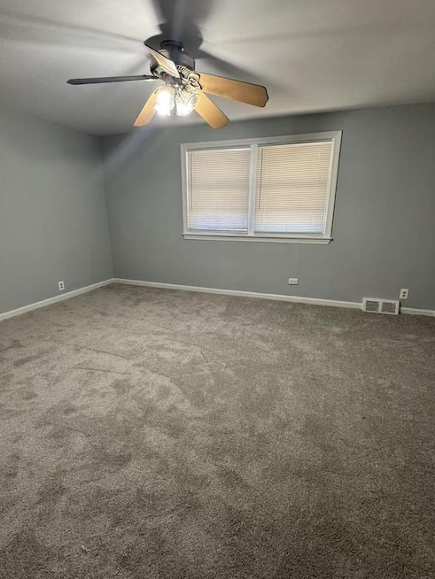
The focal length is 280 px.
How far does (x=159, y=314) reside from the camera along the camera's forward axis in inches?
141

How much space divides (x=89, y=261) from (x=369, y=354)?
13.4 ft

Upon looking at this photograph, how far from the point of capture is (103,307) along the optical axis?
3.84 meters

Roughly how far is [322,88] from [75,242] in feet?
12.0

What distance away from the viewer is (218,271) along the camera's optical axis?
4.32 m

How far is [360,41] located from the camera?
1.88 m

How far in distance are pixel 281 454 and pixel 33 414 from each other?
5.30 feet

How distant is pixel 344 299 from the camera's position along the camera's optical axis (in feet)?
12.5

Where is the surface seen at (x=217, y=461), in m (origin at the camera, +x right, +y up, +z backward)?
(0.00, -0.94, -1.53)

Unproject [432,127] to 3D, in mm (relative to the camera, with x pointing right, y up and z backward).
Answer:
(2276, 1704, -3070)

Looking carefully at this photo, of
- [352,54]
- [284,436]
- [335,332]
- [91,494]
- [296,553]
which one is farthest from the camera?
[335,332]

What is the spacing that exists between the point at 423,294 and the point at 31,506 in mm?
4123

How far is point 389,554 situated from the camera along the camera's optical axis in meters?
1.11

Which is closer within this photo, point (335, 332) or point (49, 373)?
point (49, 373)

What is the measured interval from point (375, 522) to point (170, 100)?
2.68 metres

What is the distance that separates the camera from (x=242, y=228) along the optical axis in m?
4.07

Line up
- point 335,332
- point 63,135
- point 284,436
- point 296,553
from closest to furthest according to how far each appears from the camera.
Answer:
point 296,553 < point 284,436 < point 335,332 < point 63,135

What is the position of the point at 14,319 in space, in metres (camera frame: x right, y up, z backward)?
(-2.47, -0.37, -3.44)

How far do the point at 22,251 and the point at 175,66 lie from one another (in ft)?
9.73

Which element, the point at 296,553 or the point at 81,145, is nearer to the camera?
the point at 296,553

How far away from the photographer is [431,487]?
54.8 inches

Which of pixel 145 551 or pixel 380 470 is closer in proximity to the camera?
pixel 145 551

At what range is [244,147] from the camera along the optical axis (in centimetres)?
376
